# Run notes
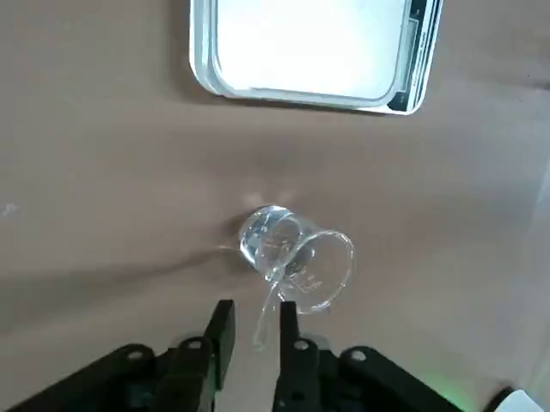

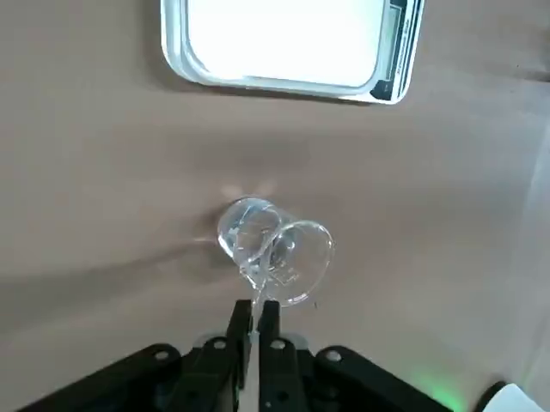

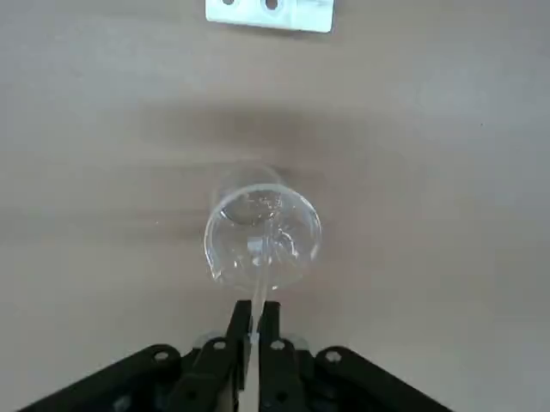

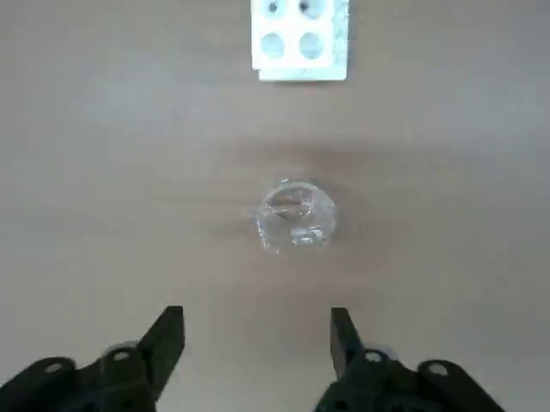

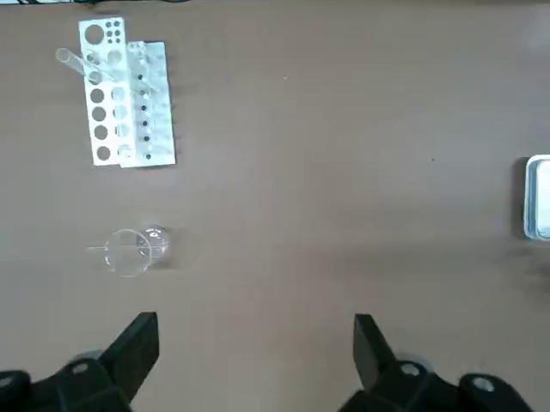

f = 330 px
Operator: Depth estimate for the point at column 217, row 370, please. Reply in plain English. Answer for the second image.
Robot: Approximately 9.4 centimeters.
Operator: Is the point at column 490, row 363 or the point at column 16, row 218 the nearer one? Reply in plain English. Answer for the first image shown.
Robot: Going with the point at column 16, row 218.
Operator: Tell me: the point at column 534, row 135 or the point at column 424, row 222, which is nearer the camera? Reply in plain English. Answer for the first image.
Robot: The nearer one is the point at column 424, row 222.
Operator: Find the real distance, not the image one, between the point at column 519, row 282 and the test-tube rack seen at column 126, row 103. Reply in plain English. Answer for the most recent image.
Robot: Close to 75.0 centimeters.
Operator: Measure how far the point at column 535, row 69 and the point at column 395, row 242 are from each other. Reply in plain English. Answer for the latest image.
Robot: About 38.9 centimeters.
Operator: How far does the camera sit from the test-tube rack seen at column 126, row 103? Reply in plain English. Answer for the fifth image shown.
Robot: The test-tube rack seen at column 126, row 103 sits about 51.5 centimeters away.
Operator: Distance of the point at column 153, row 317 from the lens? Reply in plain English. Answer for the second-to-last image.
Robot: That's 47.2 centimeters.
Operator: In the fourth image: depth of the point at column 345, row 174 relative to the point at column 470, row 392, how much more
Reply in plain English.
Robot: The point at column 345, row 174 is 33.2 centimeters farther back.
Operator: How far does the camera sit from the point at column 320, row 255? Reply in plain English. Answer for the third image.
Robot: It's roughly 34.4 centimeters from the lens.
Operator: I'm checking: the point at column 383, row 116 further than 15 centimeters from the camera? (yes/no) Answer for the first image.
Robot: Yes
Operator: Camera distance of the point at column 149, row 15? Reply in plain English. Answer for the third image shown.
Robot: I'd estimate 25.0 centimeters.
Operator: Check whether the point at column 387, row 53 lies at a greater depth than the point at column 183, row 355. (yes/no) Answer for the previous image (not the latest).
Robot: No
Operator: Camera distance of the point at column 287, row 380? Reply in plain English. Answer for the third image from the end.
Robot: Its depth is about 8.5 centimeters.
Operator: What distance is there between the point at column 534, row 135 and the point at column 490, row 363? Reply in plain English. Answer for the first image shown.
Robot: That's roughly 37.9 centimeters.
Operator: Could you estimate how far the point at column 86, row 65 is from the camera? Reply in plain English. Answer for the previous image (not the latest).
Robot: The camera is 39.0 centimeters from the point at column 86, row 65.
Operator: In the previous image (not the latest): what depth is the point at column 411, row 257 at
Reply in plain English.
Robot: I'd estimate 44.5 centimeters.
